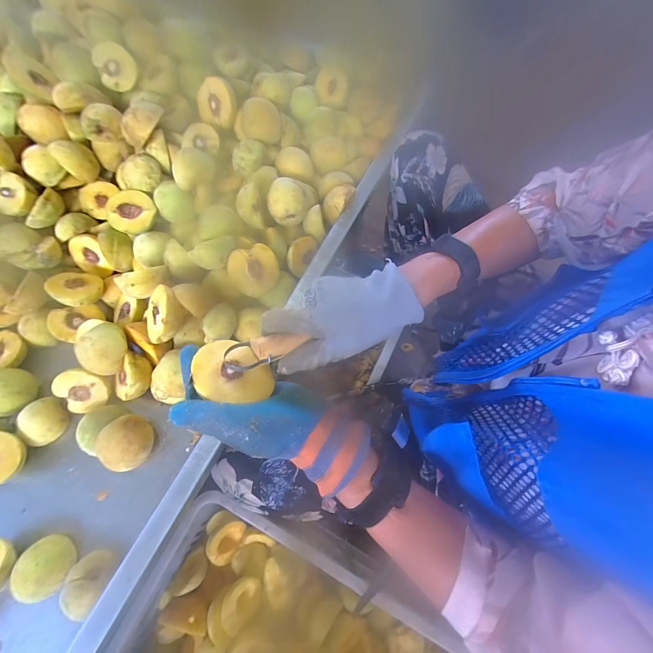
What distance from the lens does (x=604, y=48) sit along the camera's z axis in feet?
1.266

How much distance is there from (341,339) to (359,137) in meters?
0.516

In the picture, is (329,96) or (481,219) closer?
(481,219)

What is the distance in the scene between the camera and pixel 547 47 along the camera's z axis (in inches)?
14.76

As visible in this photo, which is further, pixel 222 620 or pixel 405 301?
pixel 222 620

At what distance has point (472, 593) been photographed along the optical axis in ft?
0.751

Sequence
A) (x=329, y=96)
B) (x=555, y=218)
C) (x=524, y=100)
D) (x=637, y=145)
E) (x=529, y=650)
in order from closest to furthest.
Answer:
(x=529, y=650) < (x=637, y=145) < (x=555, y=218) < (x=524, y=100) < (x=329, y=96)

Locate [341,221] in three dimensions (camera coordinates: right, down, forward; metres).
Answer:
(0.024, -0.162, 0.468)

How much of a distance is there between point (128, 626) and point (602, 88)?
40.75 inches

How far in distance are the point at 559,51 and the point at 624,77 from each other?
0.375 ft

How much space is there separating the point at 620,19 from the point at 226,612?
0.930 metres

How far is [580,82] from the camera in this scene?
1.356ft

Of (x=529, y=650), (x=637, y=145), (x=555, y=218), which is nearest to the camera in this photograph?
(x=529, y=650)

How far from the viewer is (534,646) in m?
0.192

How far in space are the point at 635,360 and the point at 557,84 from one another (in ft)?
1.507

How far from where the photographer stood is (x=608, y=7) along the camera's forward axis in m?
0.354

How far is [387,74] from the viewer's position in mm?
518

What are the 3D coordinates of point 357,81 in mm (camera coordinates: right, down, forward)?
(59, -465, 574)

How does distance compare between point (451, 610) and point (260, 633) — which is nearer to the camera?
point (451, 610)

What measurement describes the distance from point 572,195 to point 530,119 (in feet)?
0.853

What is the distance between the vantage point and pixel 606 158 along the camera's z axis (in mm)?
254

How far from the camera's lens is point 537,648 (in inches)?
7.47

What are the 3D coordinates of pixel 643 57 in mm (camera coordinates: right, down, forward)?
(414, -351, 394)
